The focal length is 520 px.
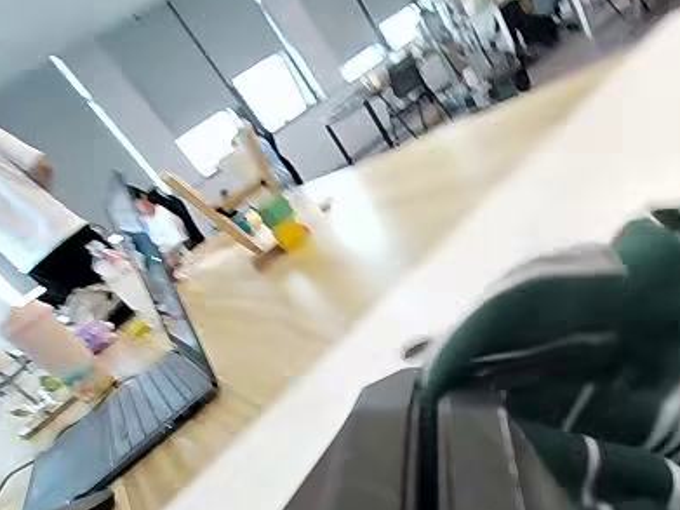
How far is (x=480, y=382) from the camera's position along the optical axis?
82 mm

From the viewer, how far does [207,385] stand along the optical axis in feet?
1.77

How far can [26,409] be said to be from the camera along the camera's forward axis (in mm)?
923

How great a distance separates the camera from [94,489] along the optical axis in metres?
0.49

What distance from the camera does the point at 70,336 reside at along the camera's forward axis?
871 mm

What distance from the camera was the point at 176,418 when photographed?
20.66 inches

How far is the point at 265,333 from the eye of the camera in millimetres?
608

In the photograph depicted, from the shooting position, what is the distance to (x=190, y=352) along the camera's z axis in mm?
630
